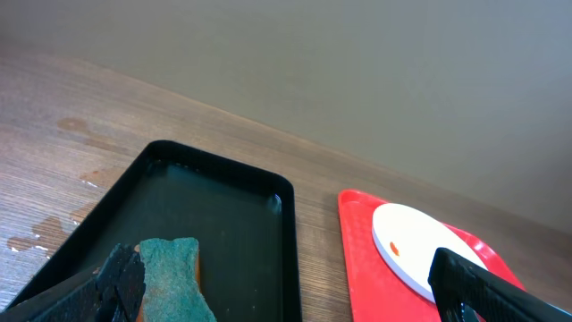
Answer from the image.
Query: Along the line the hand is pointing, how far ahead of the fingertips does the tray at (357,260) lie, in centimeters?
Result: Roughly 20.1 centimeters ahead of the tips.
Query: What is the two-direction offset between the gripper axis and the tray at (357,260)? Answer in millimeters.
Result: It's 83 millimeters to the right and 198 millimeters down.
